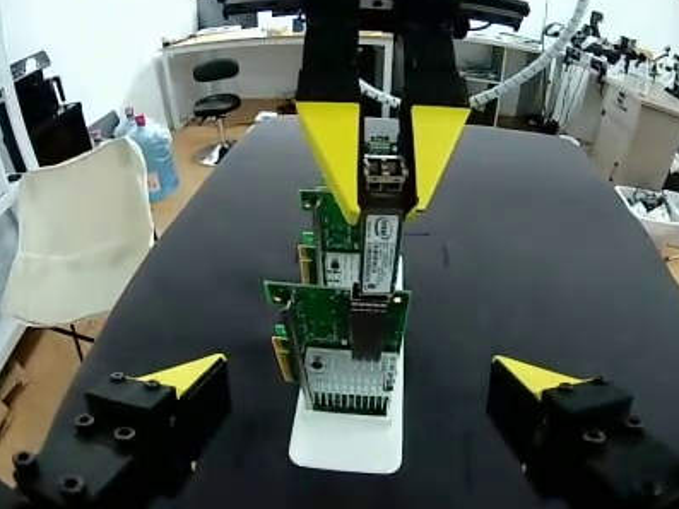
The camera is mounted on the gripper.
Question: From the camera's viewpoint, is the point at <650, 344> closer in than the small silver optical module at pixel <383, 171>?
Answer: Nope.

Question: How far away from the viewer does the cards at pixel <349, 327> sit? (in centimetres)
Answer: Approx. 15.5 cm.

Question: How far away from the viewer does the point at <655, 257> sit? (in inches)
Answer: Approx. 14.4 in.

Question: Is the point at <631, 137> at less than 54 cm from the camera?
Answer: Nope.

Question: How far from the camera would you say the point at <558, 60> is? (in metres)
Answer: Approx. 1.984 m.

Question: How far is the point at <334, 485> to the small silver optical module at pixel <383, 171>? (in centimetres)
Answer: Approx. 21.4 cm.

